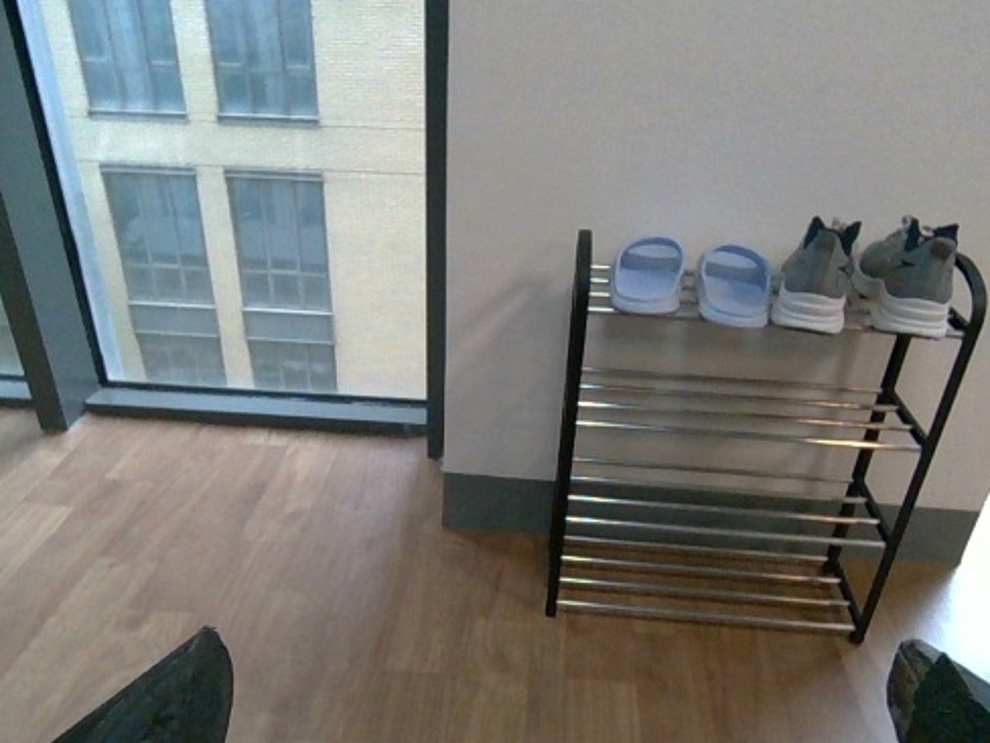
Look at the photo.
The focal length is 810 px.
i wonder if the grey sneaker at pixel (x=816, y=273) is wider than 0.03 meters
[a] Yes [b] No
[a] Yes
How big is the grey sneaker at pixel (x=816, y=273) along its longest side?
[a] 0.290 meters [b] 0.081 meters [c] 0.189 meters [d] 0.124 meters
[d] 0.124 meters
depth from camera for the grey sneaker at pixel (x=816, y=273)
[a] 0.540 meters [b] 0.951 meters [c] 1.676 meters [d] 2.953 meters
[b] 0.951 meters
